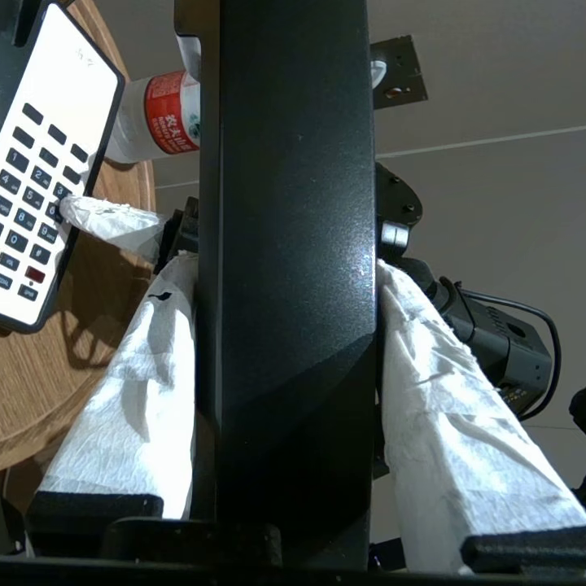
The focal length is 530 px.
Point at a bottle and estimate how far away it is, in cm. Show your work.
Position in the image: (157, 115)
Endpoints: (145, 79), (158, 157)
Size in pixels = √((158 - 145)² + (157 - 79)²) = 79 px
Physical size ≈ 6.0 cm
Distance from the camera = focal length · physical size / size in pixels = 530 · 6.0 / 79 = 40.3 cm
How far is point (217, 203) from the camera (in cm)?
9.6
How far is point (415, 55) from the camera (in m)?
0.711
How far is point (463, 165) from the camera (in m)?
0.958
